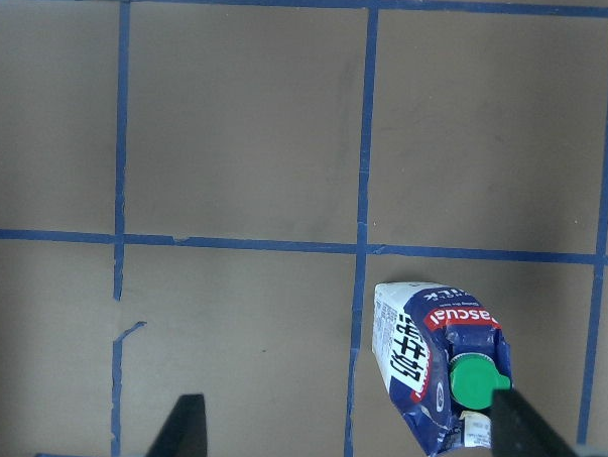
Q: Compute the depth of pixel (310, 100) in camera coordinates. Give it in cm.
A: 45.9 cm
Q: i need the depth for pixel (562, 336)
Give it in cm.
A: 46.6 cm
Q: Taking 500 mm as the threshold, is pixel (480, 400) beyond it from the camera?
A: No
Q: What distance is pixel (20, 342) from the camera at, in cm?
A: 48.9 cm
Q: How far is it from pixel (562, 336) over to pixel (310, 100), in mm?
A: 345 mm
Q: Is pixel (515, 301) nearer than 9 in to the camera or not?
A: No
